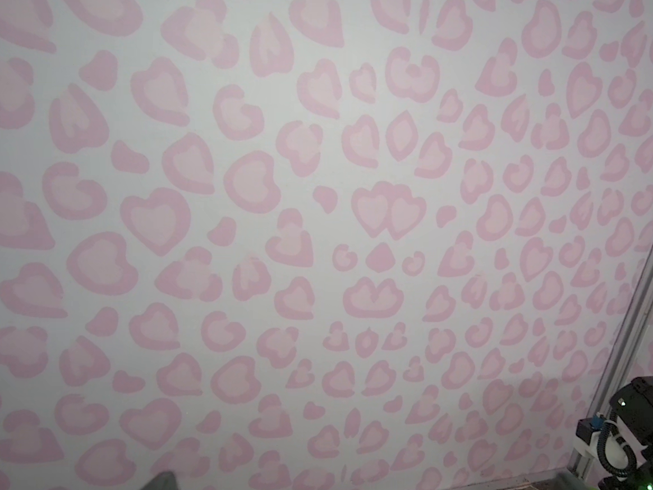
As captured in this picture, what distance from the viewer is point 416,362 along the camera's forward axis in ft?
2.061

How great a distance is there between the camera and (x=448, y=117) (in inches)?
21.57

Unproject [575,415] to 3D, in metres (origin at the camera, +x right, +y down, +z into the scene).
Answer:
(0.565, 0.360, 0.776)

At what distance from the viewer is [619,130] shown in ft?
2.058

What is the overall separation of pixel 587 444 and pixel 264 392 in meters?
0.491

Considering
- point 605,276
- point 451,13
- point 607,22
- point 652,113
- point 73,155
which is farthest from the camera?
point 605,276

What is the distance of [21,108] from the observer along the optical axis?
418 mm

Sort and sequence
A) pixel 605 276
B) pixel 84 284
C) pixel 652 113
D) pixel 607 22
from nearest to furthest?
pixel 84 284, pixel 607 22, pixel 652 113, pixel 605 276

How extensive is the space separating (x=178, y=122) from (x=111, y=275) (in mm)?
187

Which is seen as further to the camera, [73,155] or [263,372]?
[263,372]

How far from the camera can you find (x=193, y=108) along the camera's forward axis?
461mm

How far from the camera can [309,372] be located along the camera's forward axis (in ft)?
1.890

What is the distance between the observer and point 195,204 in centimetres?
48.3

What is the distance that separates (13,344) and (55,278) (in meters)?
0.088

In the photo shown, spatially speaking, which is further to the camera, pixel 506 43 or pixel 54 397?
pixel 506 43

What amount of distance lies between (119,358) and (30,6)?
0.359m

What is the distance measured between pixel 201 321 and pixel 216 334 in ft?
0.089

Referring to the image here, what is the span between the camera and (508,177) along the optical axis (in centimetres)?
59.5

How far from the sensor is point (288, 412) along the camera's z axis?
22.87 inches

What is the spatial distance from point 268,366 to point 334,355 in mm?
101

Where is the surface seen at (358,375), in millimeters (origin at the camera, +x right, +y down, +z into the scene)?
(54, 202, 602)

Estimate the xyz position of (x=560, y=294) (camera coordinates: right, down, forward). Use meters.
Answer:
(0.452, 0.090, 0.680)

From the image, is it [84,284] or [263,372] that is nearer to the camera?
[84,284]
